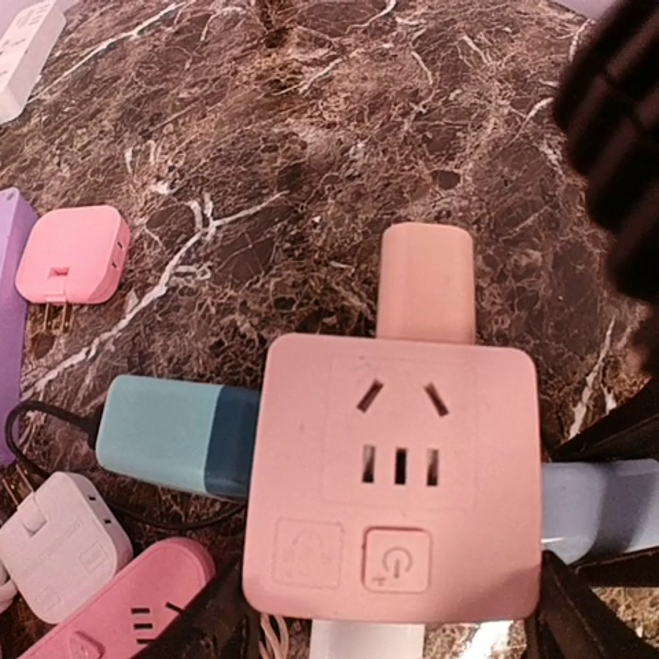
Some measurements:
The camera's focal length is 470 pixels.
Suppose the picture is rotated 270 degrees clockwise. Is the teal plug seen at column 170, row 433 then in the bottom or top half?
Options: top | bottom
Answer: bottom
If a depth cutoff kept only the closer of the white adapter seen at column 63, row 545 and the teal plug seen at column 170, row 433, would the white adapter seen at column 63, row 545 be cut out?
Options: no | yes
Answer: yes
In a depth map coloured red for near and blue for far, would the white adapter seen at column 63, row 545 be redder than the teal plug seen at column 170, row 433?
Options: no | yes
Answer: no
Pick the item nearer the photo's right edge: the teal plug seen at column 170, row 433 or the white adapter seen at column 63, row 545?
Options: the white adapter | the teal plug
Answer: the teal plug
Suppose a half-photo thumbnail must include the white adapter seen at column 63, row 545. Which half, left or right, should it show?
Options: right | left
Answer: left
